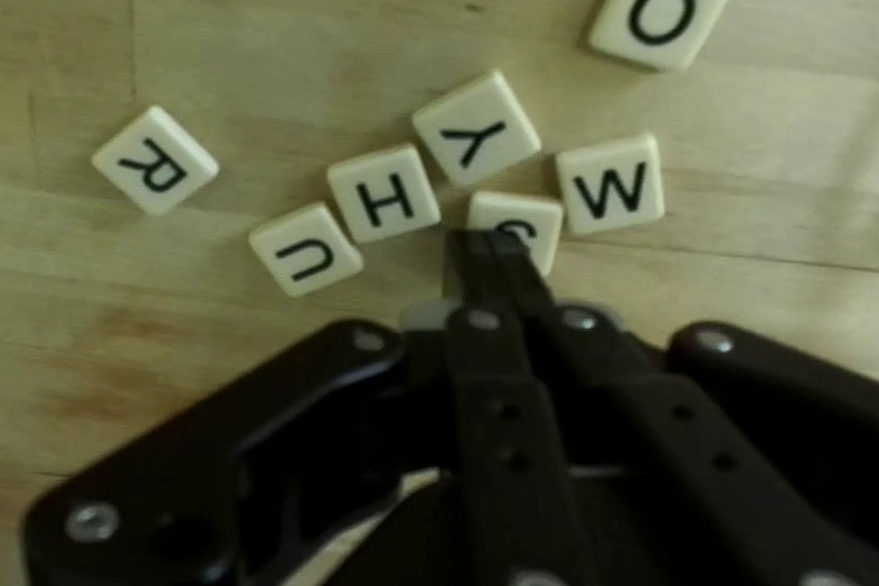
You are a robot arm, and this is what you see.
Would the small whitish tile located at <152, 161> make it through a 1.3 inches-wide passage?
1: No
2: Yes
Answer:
2
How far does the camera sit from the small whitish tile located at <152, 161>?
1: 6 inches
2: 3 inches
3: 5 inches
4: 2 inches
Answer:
1
